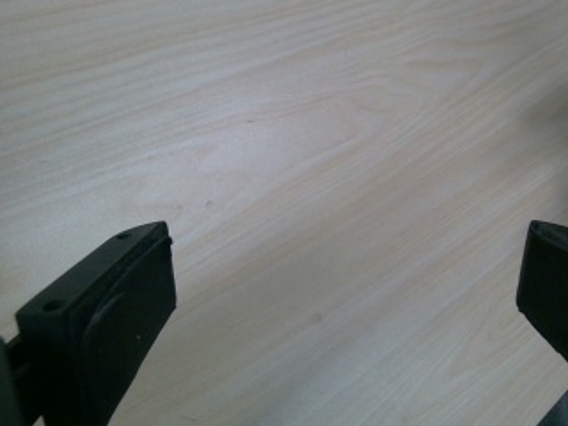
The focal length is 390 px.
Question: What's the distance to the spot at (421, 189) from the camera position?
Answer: About 24.6 centimeters from the camera.

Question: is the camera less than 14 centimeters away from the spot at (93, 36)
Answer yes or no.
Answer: No.

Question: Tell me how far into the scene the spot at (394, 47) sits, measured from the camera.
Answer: That's 25.2 centimeters.

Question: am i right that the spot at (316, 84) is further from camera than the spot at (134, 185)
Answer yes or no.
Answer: Yes.

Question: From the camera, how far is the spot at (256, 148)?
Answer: Approximately 21.4 centimeters.

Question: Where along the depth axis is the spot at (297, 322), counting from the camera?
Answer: 21.0 centimeters from the camera.

